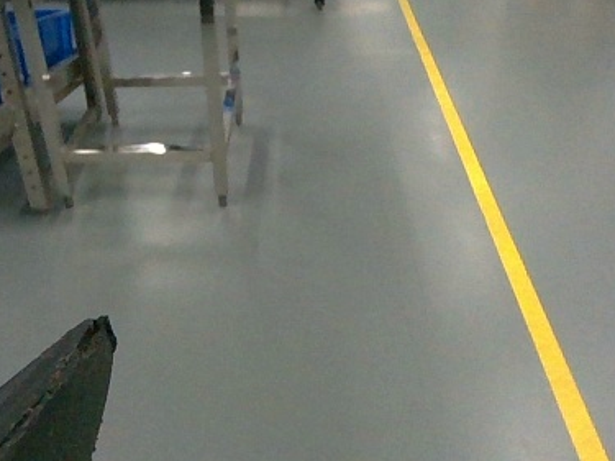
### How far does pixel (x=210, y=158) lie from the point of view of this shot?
Looks like 1.89 m.

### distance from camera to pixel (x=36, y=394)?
Pixel (x=36, y=394) sits about 0.08 m away.

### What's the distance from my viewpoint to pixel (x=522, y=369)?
The camera is 1.44 m from pixel (x=522, y=369).

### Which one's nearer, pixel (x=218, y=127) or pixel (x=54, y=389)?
That would be pixel (x=54, y=389).

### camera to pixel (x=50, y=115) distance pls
It's about 1.82 m away.

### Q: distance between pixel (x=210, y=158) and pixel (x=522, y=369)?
Just about 1.00 m.

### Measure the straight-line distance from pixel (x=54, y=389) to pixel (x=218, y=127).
Around 1.79 m, point to point.

